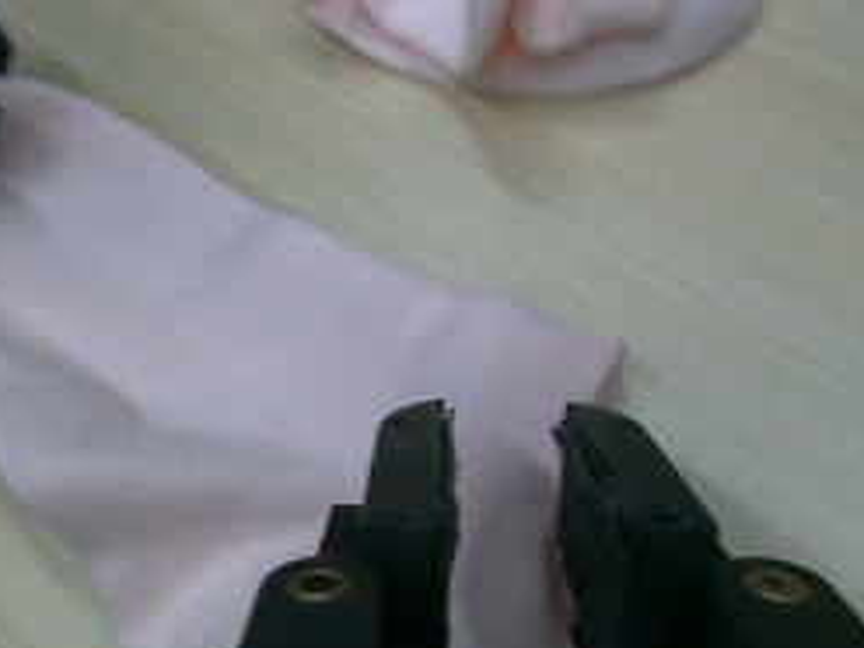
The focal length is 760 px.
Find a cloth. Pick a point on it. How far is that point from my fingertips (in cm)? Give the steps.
Where the fingertips would meet: pixel (499, 464), depth ~ 11.2 cm
Cloth: pixel (519, 47), depth ~ 14.6 cm
Forward = object depth - fingertip depth = 14.6 - 11.2 = 3.4 cm
Right of the fingertips ~ 0.7 cm
Down from the fingertips ~ -7.8 cm
Straight-line distance = sqrt(forward**2 + right**2 + down**2) = sqrt(3.4**2 + 0.7**2 + (-7.8)**2) = 8.5 cm
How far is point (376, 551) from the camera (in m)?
0.073
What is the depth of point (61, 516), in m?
0.108
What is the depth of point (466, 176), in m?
0.152
